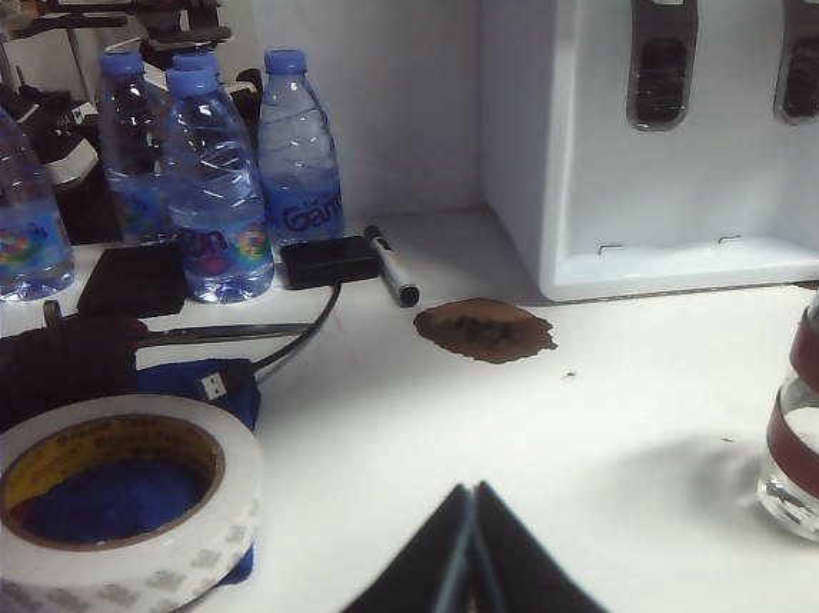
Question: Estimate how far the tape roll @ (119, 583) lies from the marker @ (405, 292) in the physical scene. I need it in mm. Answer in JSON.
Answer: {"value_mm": 292}

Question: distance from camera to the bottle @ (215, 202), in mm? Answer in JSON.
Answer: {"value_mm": 478}

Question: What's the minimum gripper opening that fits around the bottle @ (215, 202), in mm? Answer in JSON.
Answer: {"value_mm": 62}

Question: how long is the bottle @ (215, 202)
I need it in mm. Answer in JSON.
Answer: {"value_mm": 166}

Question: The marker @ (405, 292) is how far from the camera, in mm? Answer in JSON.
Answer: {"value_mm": 499}

